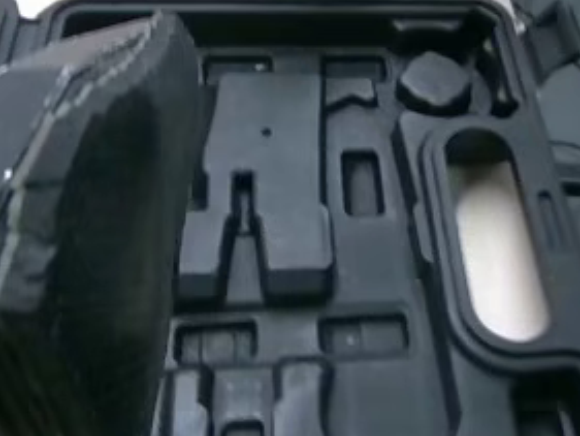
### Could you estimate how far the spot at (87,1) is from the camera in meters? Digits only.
0.309

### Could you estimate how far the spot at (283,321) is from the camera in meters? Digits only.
0.271

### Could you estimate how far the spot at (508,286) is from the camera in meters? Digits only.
0.273

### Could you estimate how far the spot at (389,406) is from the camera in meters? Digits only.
0.257

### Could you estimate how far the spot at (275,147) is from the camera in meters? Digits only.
0.303

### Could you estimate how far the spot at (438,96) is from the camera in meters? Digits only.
0.313

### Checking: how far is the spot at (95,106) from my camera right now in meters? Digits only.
0.069

